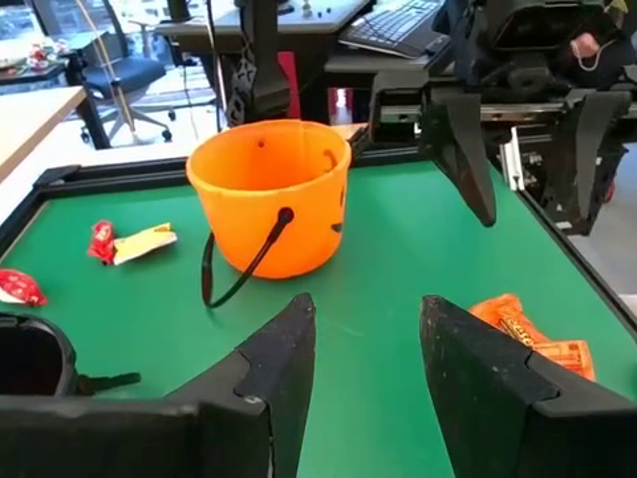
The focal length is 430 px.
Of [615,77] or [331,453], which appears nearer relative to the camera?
[615,77]

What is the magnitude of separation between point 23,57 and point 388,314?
6.473ft

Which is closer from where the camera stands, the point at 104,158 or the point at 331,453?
the point at 331,453

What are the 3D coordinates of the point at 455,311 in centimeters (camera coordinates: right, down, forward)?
(3.0, 1.6, 9.3)

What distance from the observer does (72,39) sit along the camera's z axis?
6.483ft

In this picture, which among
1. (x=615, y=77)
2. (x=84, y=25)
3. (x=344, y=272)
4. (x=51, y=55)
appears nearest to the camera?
(x=615, y=77)

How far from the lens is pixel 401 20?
3.433 ft

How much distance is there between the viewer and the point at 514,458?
61 mm

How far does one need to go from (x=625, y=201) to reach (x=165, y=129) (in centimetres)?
275.1

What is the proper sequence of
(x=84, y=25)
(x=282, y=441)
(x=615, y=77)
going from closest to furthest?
(x=282, y=441) < (x=615, y=77) < (x=84, y=25)

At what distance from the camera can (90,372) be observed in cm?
41.6

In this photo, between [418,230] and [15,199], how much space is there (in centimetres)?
64.0

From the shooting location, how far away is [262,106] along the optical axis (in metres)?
0.605

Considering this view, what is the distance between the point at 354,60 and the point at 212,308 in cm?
70.5

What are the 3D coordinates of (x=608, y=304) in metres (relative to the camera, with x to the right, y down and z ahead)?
(0.298, 0.068, 0.440)

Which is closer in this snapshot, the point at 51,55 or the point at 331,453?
the point at 331,453

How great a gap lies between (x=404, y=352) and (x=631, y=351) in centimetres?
20.8

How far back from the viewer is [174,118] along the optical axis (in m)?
3.189

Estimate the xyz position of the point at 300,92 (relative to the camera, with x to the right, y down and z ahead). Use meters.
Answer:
(-0.043, -0.353, 1.037)

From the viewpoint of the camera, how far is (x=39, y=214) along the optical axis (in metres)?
0.656

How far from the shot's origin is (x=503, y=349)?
0.074 m

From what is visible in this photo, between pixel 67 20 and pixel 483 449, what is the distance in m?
3.475

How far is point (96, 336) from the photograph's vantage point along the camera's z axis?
45.3 centimetres
